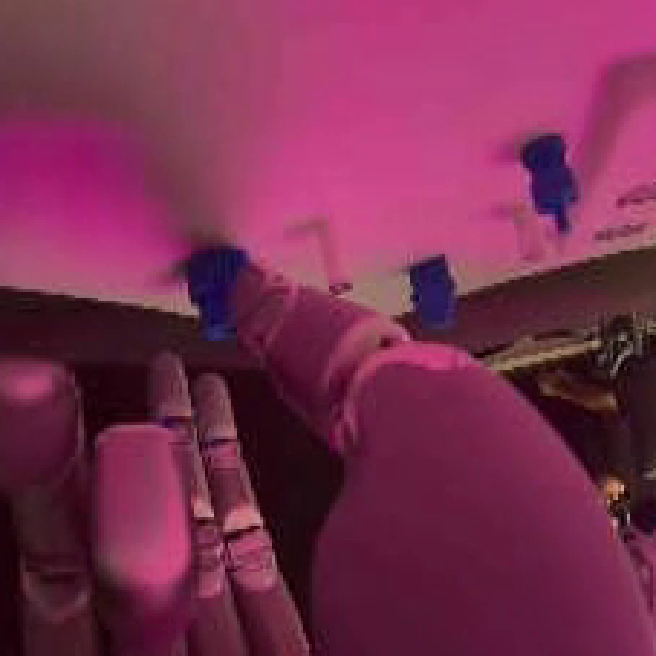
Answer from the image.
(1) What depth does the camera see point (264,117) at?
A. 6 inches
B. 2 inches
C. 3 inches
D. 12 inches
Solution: C
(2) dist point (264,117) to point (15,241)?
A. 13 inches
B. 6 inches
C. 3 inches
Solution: C
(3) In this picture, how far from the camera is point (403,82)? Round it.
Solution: 3 inches.
